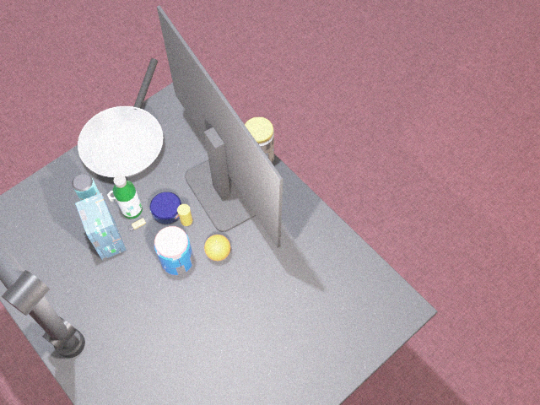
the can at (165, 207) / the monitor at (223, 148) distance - 1 ft
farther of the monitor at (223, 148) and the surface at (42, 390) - the surface at (42, 390)
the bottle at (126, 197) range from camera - 5 ft
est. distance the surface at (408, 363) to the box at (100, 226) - 5 ft
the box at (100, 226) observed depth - 5 ft
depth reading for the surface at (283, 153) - 9 ft
